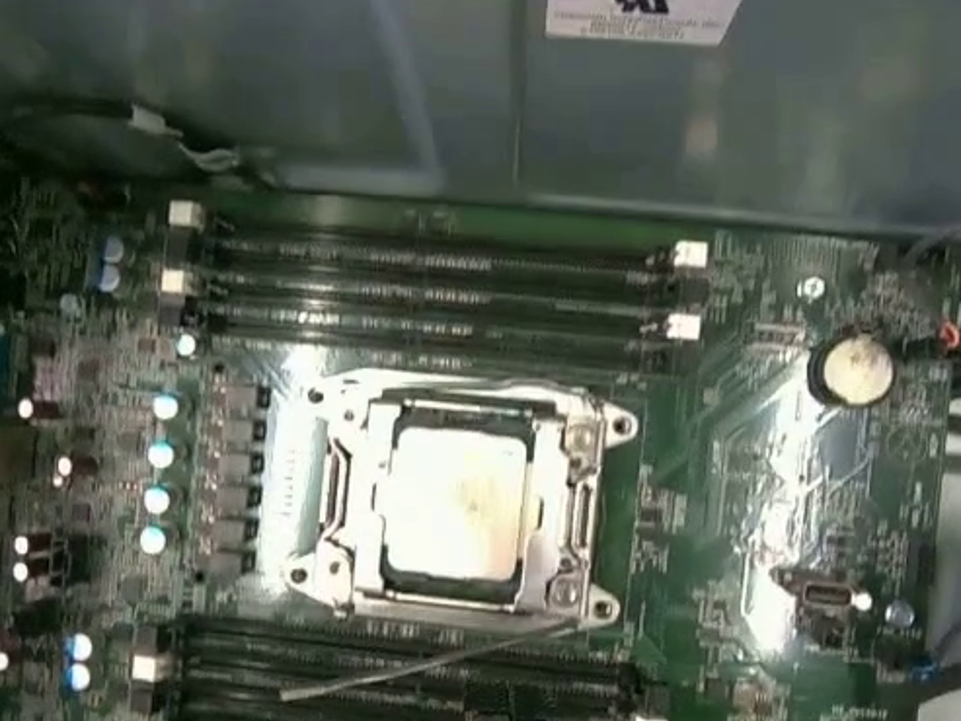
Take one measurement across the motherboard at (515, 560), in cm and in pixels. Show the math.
Actual size ≈ 28.9 cm
Edge pixels: (11, 525), (929, 589)
Apparent size = √((929 − 11)² + (589 − 525)²) = 920 px
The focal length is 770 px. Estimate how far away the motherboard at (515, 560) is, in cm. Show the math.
Depth = focal length × actual size ÷ apparent size = 770 × 28.9 ÷ 920 = 24.2 cm
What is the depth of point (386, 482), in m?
0.236
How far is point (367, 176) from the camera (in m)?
0.234
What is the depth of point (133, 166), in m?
0.237
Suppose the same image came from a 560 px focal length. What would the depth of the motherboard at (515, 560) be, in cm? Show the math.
Depth = focal length × actual size ÷ apparent size = 560 × 28.9 ÷ 920 = 17.6 cm
